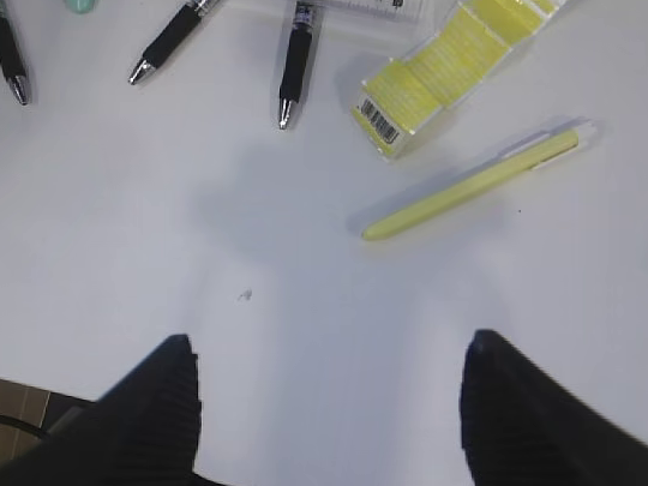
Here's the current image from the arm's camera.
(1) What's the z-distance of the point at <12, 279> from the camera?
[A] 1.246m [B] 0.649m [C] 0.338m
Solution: [C] 0.338m
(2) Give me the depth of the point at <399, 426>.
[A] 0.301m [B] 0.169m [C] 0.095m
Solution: [A] 0.301m
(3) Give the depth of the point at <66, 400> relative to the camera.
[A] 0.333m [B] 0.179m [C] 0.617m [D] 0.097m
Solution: [A] 0.333m
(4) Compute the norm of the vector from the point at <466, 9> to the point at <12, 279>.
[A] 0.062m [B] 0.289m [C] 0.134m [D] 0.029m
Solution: [B] 0.289m
